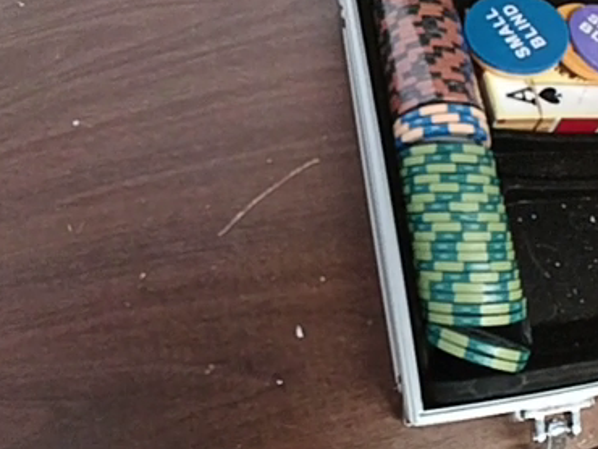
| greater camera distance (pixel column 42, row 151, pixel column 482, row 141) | Pixel column 42, row 151. |
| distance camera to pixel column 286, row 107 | 25.4 cm. |
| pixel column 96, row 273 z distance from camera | 22.9 cm. |
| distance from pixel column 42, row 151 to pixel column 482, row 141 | 20.6 cm. |
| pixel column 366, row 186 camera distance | 22.4 cm. |
